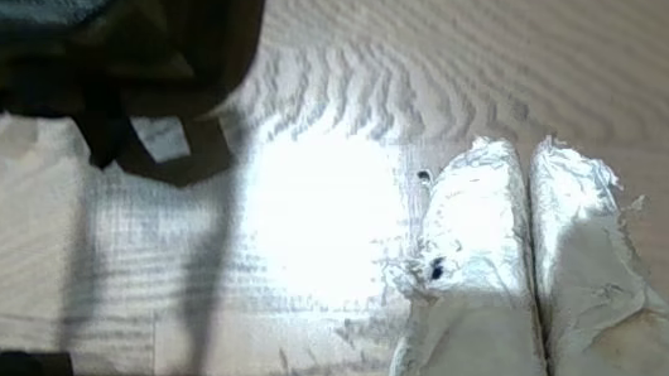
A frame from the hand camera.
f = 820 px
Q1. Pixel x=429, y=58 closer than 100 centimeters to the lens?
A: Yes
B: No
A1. A

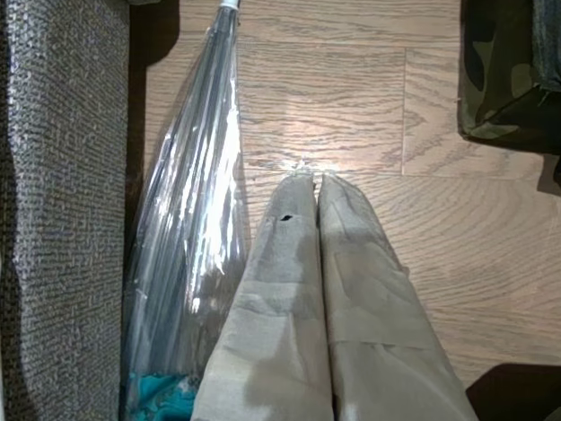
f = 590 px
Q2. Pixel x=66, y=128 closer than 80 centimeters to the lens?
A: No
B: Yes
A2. B

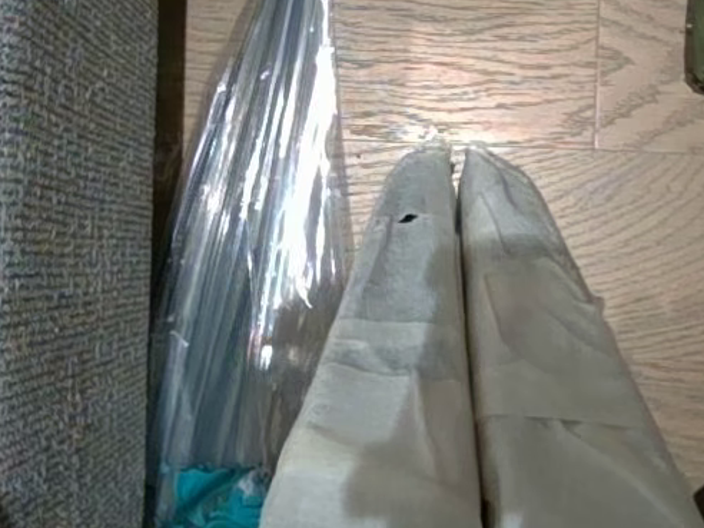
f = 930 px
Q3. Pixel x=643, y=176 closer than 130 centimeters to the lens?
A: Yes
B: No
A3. A

